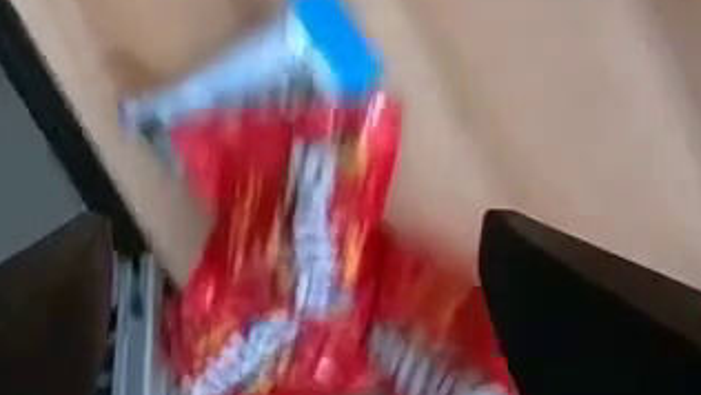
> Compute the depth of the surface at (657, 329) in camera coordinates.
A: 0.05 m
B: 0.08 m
B
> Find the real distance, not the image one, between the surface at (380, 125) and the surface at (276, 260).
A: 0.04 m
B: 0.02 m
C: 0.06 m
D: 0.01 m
C
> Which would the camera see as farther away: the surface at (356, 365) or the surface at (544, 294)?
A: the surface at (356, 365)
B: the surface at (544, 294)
A
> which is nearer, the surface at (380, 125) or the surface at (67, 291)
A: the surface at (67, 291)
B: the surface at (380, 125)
A
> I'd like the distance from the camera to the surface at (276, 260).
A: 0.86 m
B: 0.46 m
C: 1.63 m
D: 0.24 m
D
